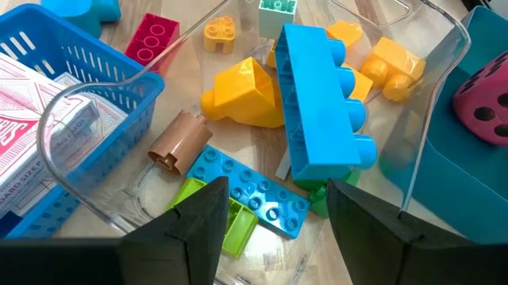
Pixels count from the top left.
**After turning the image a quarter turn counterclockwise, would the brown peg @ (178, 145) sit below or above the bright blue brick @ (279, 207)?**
below

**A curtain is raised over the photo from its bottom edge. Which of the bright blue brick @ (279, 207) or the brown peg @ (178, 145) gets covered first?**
the bright blue brick

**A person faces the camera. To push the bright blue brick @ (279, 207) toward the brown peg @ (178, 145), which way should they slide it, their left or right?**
right

